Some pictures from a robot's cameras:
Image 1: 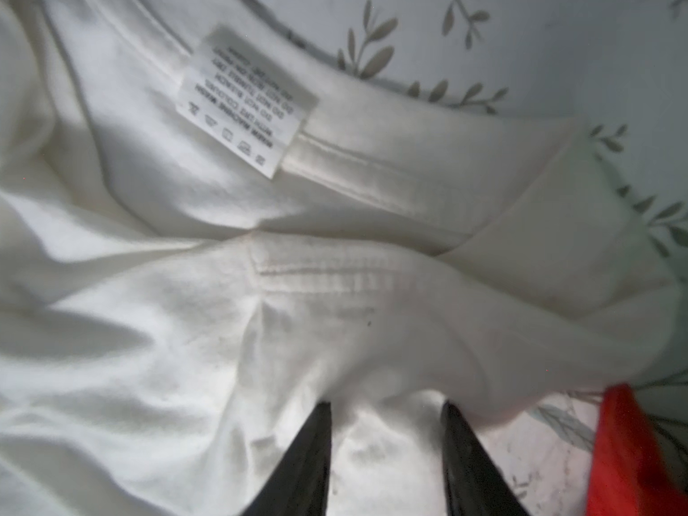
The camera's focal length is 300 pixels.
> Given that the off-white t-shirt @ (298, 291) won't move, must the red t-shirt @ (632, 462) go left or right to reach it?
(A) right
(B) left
B
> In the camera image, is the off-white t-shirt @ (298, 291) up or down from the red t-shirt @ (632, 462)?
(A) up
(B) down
A
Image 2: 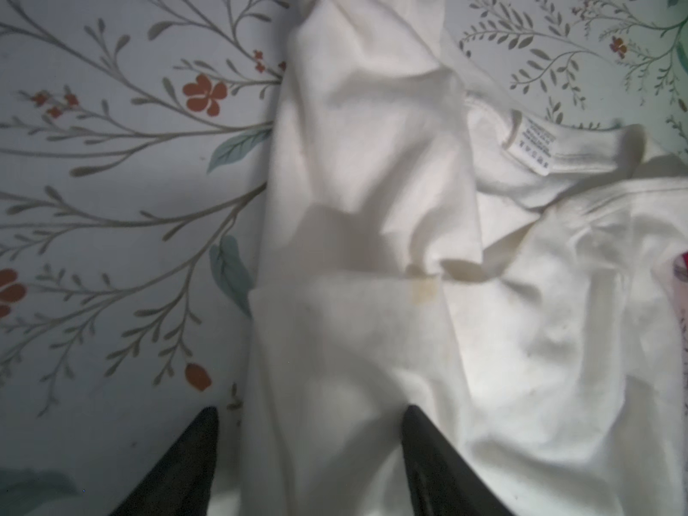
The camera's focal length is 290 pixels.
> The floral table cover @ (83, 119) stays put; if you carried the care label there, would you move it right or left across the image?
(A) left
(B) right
A
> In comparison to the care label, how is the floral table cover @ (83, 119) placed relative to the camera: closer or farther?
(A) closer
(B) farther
A
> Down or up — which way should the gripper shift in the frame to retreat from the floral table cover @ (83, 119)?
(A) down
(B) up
A
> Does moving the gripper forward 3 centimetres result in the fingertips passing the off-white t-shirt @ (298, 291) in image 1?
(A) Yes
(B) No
A
